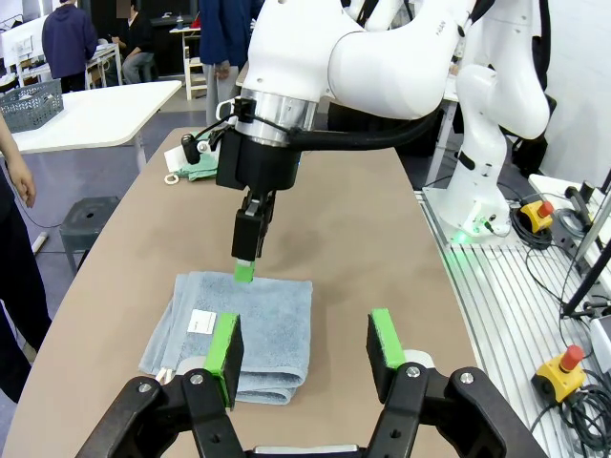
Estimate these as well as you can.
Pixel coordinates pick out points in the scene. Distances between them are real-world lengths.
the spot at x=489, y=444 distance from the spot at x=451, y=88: 214.3 cm
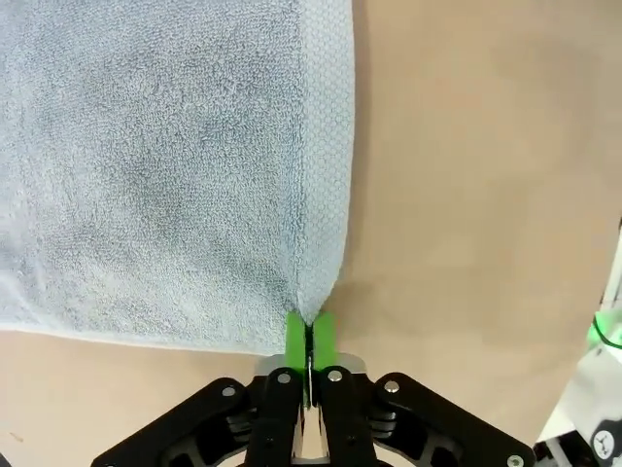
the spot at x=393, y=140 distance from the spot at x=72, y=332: 20.2 cm
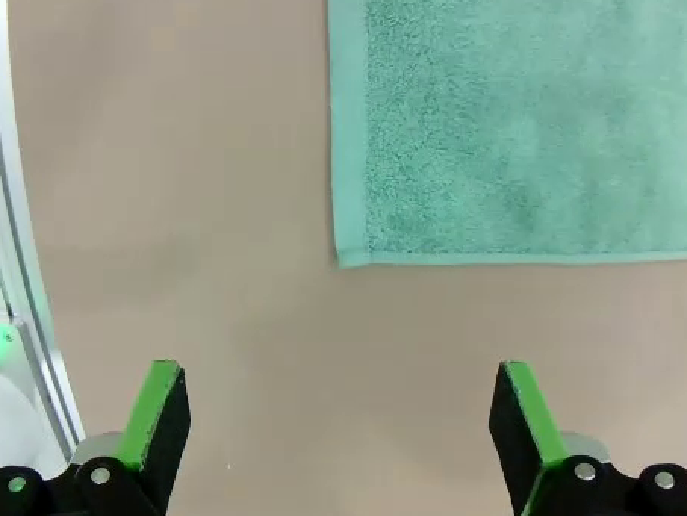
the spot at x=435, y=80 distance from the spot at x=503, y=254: 10.4 cm
